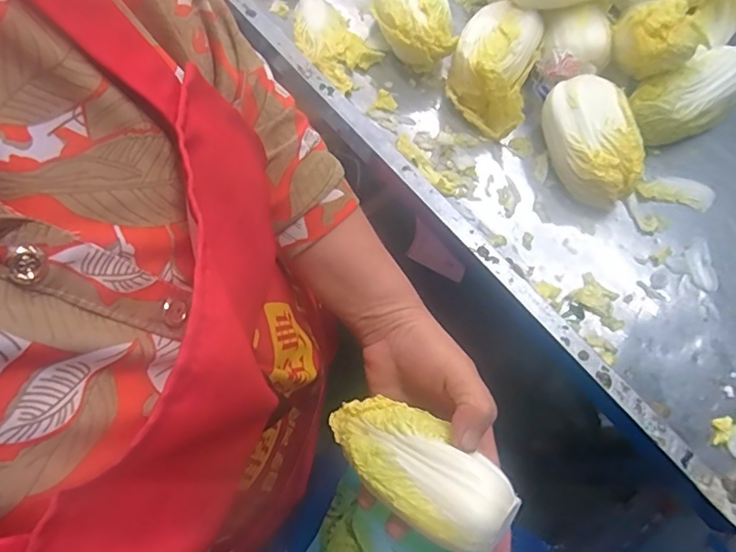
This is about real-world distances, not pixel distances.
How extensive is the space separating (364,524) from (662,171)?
0.597 metres

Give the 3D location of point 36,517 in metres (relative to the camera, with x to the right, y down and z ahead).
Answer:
(-0.107, 0.078, 0.159)

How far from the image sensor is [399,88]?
58.5 cm

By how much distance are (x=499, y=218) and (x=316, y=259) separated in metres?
0.252

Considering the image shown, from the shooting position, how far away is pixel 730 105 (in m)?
0.561

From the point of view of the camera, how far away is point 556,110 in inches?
20.57

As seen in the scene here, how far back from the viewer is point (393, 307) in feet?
1.143

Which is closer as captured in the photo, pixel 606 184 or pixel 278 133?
pixel 278 133

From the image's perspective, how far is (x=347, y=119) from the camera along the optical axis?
0.537 meters

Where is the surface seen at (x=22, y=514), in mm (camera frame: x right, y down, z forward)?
(-111, 76, 157)

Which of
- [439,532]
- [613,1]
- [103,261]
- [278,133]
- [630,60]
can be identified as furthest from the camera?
[613,1]

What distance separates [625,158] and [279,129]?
0.346 meters

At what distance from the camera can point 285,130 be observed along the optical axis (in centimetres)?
33.4

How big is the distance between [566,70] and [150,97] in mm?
474

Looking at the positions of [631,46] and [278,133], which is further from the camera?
[631,46]

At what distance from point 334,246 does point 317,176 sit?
50 mm

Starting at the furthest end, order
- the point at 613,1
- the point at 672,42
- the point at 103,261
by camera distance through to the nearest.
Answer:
1. the point at 613,1
2. the point at 672,42
3. the point at 103,261

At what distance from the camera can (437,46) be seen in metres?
0.544

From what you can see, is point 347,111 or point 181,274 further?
point 347,111

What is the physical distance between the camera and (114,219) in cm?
18.6

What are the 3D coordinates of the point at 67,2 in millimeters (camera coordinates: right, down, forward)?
(-103, -94, 163)

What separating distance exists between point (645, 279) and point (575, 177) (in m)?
0.120

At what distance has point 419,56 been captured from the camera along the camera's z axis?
56.6 centimetres
